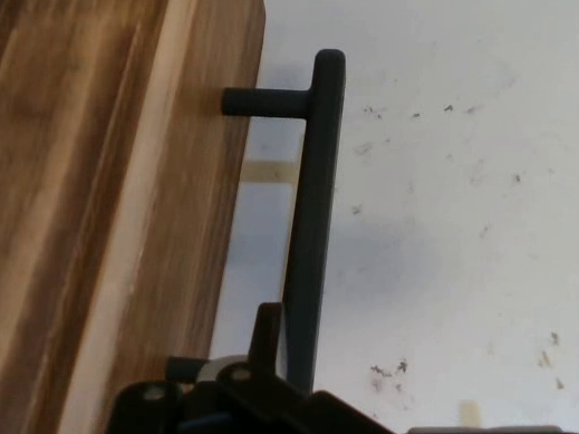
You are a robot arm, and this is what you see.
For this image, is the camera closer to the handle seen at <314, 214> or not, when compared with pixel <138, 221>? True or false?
False

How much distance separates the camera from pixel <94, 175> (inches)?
8.7 inches

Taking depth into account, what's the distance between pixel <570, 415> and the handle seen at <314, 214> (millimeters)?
141 millimeters

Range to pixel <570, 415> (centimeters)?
29.3 centimeters

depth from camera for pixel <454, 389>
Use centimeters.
30.5 centimeters

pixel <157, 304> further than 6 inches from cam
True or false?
True

